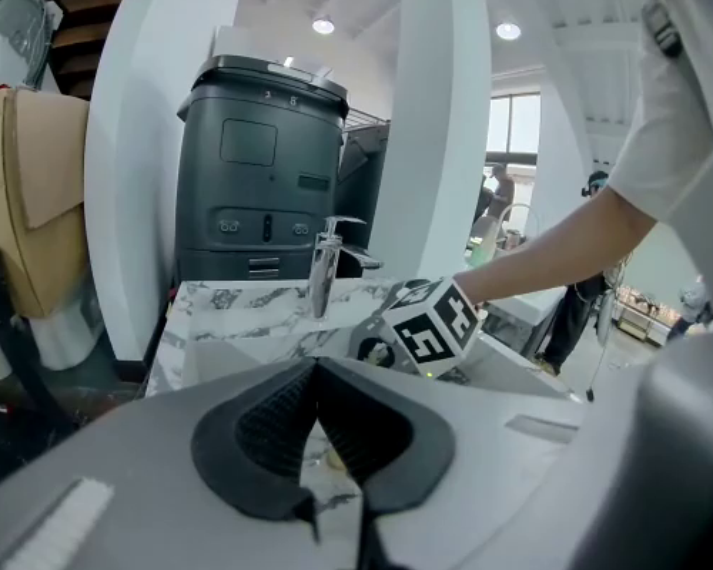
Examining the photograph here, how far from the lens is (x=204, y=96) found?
0.355 meters

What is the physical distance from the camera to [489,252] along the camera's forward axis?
1.005 meters

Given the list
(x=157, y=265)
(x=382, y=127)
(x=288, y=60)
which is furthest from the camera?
(x=288, y=60)

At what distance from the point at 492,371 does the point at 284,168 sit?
683 mm

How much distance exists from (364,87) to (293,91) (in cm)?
563.8

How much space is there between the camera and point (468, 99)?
1.401 feet

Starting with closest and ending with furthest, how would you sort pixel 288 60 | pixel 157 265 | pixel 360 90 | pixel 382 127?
pixel 157 265 → pixel 382 127 → pixel 288 60 → pixel 360 90

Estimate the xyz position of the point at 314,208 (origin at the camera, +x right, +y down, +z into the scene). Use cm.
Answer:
(-13.8, -25.6, 67.7)

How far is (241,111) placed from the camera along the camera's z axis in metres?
0.415

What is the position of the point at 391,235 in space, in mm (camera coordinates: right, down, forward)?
(110, -150, 656)

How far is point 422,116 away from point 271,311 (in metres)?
0.623

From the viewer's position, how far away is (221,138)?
1.388 ft

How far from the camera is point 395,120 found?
22.33 inches

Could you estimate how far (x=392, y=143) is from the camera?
0.597 meters

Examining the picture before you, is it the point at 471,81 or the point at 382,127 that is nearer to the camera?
the point at 471,81

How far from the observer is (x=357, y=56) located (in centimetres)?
358.3

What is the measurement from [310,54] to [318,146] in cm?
549.5

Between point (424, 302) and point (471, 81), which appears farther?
point (471, 81)

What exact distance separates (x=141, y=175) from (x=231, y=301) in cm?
57.7

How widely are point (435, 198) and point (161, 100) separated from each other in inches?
38.00

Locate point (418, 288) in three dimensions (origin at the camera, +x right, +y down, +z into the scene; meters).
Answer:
(0.074, 0.005, 0.256)

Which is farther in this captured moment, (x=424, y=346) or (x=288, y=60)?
(x=288, y=60)

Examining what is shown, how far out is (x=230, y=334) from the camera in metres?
0.272
